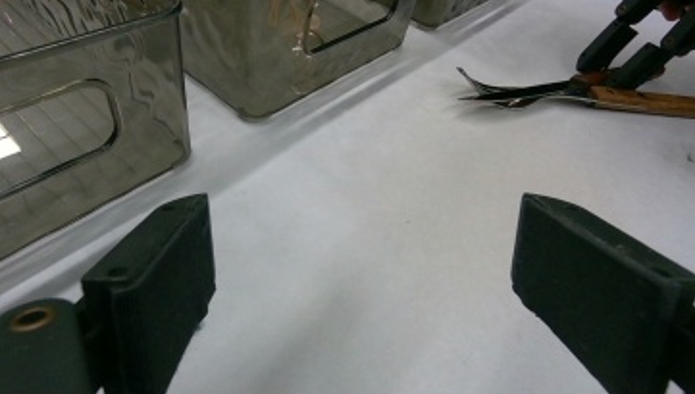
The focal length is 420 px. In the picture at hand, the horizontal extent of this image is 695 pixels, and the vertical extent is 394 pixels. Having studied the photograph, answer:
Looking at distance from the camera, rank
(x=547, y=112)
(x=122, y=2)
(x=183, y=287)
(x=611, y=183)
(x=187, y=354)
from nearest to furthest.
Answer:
(x=183, y=287) < (x=187, y=354) < (x=122, y=2) < (x=611, y=183) < (x=547, y=112)

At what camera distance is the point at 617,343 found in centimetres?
7.4

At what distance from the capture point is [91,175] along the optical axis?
156 millimetres

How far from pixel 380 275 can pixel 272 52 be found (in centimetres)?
11.6

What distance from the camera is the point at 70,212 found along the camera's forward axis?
0.16 metres

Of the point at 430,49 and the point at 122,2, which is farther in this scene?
the point at 430,49

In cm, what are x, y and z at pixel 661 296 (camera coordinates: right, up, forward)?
(4.8, -1.5, 6.6)

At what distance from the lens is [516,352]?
167mm

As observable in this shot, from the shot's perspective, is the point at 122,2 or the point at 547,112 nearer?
the point at 122,2

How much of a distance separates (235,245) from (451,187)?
11.5 cm

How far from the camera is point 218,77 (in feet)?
0.71

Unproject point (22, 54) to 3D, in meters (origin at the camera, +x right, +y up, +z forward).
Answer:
(-0.091, 0.040, 0.111)

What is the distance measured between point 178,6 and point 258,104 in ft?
0.25

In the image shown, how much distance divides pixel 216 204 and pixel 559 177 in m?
0.19

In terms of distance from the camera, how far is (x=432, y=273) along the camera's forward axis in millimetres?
183

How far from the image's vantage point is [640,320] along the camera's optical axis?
0.07 metres

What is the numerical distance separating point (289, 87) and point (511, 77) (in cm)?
17.5

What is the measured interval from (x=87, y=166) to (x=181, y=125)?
4.2 cm

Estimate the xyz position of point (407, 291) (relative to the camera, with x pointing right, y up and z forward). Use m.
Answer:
(0.025, -0.039, 0.176)

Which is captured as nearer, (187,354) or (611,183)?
(187,354)

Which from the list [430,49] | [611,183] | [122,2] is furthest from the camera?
[430,49]

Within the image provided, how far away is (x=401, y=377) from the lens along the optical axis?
5.97 inches

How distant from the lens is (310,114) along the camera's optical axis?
23.8 centimetres
